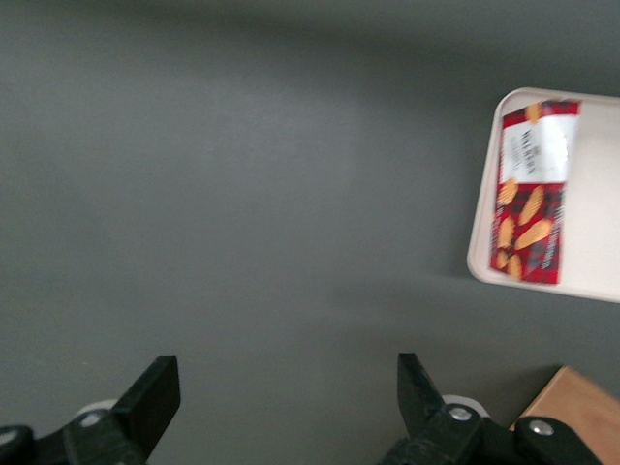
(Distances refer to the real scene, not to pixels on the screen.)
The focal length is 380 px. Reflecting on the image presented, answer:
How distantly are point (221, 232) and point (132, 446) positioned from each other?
1.609ft

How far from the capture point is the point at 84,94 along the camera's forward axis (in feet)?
1.83

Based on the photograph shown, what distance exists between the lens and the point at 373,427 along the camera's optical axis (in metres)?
0.58

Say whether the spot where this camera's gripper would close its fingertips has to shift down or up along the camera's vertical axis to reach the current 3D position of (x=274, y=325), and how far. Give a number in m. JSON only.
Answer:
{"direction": "down", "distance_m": 0.083}

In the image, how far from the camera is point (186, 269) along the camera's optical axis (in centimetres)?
57.7

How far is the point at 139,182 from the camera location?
567 millimetres

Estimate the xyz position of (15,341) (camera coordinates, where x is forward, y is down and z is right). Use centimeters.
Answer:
(62.1, 17.3, -49.4)

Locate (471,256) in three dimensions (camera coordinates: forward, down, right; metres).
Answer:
(0.531, 0.026, 0.225)

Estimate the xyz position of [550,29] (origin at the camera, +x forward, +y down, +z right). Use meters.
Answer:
(0.490, -0.273, 0.312)

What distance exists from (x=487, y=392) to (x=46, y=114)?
2.580ft

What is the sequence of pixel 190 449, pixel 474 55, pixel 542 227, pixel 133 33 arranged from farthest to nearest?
pixel 190 449 → pixel 133 33 → pixel 474 55 → pixel 542 227

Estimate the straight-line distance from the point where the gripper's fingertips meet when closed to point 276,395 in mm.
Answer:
471

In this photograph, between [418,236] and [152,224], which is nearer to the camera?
[418,236]

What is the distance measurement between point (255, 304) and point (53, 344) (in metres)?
0.35

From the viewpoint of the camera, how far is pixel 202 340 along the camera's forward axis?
1.933 ft

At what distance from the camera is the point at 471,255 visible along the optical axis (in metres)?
0.53

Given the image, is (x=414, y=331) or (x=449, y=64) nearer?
(x=449, y=64)

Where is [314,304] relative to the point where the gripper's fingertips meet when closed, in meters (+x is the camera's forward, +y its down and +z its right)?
(0.401, 0.048, 0.015)

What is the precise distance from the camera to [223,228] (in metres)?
0.56

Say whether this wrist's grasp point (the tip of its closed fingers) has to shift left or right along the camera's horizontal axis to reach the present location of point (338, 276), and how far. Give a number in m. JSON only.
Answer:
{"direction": "right", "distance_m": 0.050}

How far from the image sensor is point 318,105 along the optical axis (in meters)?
0.53

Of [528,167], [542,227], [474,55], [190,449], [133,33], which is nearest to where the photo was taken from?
[542,227]

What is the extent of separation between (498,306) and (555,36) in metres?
0.37

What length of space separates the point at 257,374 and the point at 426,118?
0.46 m

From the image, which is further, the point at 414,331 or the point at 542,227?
the point at 414,331

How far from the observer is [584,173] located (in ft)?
1.66

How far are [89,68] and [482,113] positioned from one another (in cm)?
57.0
